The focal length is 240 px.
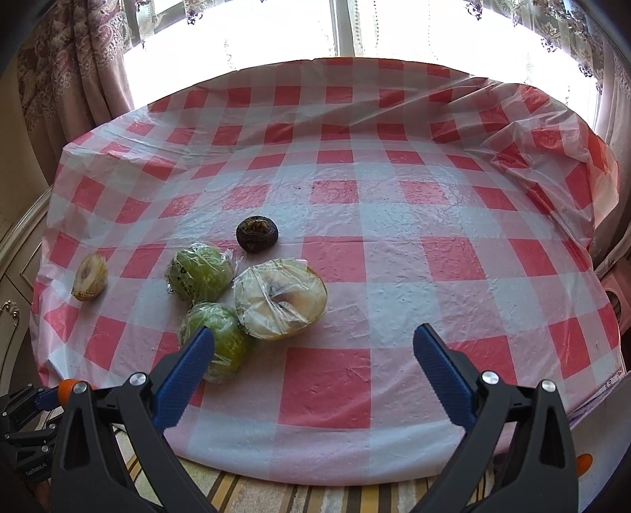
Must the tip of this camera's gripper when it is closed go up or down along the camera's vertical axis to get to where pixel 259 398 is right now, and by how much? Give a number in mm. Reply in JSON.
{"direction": "down", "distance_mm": 55}

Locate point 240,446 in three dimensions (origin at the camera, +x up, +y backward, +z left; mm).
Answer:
(-118, -115, 47)

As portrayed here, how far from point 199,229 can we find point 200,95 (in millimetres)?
423

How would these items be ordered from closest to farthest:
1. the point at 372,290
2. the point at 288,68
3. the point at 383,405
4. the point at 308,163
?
the point at 383,405 < the point at 372,290 < the point at 308,163 < the point at 288,68

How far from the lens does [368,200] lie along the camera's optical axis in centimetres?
27.4

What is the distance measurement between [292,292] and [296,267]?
0.069 ft

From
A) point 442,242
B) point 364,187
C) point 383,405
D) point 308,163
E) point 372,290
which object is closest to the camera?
point 383,405

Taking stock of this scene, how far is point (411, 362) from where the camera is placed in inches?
5.73

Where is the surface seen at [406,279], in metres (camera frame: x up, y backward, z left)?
(-0.016, -0.193, -0.077)

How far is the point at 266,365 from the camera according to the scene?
0.511 feet

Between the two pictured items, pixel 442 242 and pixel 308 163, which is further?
pixel 308 163

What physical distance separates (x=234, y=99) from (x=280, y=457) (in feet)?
2.04

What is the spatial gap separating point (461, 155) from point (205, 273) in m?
0.45

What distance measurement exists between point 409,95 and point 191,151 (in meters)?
0.48

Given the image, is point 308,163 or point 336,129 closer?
point 308,163

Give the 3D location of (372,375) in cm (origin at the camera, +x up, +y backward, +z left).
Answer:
(-7.5, -14.3, -3.8)

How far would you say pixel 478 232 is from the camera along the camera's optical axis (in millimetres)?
222

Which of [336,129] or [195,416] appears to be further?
[336,129]

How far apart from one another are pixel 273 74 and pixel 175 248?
0.45m

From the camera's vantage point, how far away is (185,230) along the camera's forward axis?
0.28 metres

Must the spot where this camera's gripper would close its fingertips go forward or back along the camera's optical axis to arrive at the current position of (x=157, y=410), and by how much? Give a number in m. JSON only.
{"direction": "back", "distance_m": 0.076}

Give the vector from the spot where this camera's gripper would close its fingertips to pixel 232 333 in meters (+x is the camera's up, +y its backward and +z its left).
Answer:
(-0.011, -0.016, 0.054)

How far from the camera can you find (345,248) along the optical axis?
0.22m

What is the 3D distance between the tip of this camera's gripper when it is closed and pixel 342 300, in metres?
0.06

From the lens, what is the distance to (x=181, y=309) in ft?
0.64

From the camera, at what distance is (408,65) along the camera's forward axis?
0.39 m

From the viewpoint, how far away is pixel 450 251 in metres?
0.21
